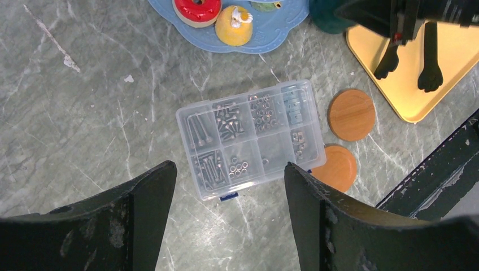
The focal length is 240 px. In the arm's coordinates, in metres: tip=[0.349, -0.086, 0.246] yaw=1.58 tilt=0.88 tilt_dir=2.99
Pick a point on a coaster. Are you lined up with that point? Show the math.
Coaster: at (351, 112)
Spot straight below the gripper: (208, 146)
Error right in the picture ≈ 0.247 m
Error up in the picture ≈ 0.057 m
Picture right, in the arm's axes = (cos(yaw), sin(yaw)) = (cos(1.58), sin(1.58)) = (-0.009, 1.000)
Picture up, in the arm's axes = (-sin(yaw), cos(yaw)) = (-1.000, -0.009)
Move = error right × picture right + error up × picture up = 0.247 × (-0.009, 1.000) + 0.057 × (-1.000, -0.009) = (-0.059, 0.246) m
Goal = tip + move = (0.349, -0.086) + (-0.059, 0.246) = (0.290, 0.160) m
Distance to move = √((-0.059)² + 0.246²) = 0.253 m
Lined up (within 0.02 m)? 0.253 ≥ 0.02, so no
